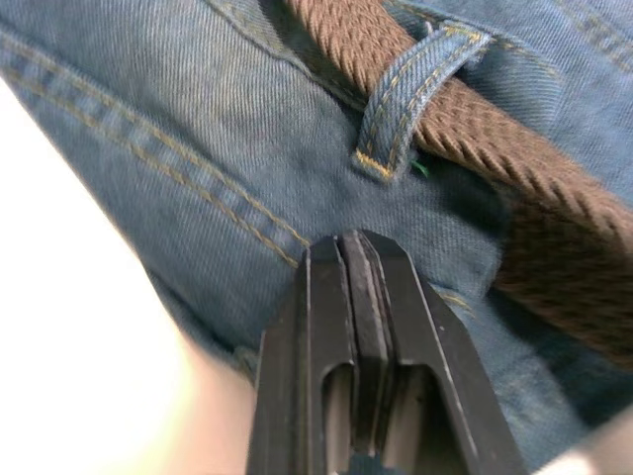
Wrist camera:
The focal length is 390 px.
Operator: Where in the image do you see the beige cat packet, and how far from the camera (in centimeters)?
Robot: Not in this picture
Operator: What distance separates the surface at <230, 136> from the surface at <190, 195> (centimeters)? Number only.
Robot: 1.9
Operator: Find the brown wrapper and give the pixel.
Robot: Not in this picture
